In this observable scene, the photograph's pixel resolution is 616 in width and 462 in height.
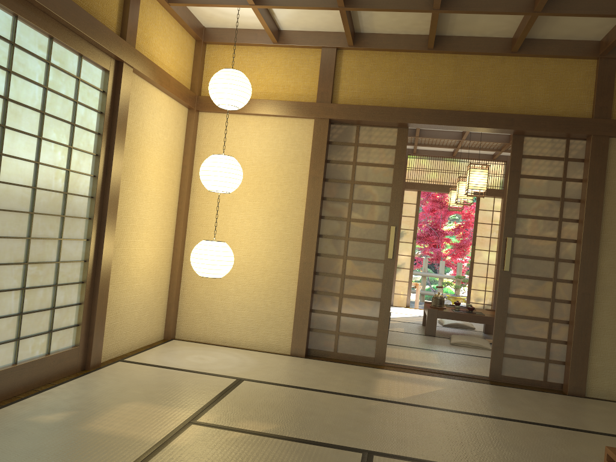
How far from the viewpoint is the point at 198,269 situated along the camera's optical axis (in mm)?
4325

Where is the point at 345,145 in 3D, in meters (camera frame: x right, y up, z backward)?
(0.36, 0.82, -5.11)

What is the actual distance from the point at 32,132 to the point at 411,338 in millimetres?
4904

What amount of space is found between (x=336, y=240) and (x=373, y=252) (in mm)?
366

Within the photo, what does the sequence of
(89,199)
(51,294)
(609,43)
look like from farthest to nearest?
(609,43)
(89,199)
(51,294)

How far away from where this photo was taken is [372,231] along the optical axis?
5037 mm

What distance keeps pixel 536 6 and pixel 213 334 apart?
3868 millimetres

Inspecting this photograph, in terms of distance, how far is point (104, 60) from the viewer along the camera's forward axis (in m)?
3.68

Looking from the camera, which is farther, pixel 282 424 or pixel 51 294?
pixel 51 294

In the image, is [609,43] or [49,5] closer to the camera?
[49,5]

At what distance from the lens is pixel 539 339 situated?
187 inches

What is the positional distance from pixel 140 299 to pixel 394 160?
2.62 meters

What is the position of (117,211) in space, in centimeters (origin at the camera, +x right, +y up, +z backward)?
(-145, 15, -407)

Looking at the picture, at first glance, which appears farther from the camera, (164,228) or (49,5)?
(164,228)

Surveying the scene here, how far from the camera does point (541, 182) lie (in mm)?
4798

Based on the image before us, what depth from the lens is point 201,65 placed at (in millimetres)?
5172

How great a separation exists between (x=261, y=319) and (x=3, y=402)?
7.94 ft

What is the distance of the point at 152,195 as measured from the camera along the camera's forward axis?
460 centimetres

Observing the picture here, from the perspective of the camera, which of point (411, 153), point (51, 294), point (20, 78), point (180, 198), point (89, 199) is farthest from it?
point (411, 153)

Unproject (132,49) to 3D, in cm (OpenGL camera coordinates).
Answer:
(-129, 133, -391)

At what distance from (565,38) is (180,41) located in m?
3.39

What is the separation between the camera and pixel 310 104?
16.3 ft

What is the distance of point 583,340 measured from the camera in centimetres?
453
